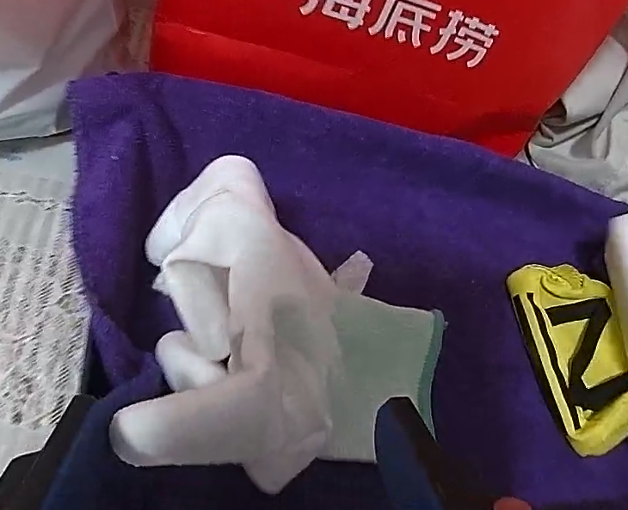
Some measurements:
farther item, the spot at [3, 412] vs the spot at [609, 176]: the spot at [609, 176]
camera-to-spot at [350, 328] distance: 0.21 m
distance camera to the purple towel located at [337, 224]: 0.26 m
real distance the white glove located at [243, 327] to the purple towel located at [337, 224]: 0.12 m
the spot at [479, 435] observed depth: 0.23 m
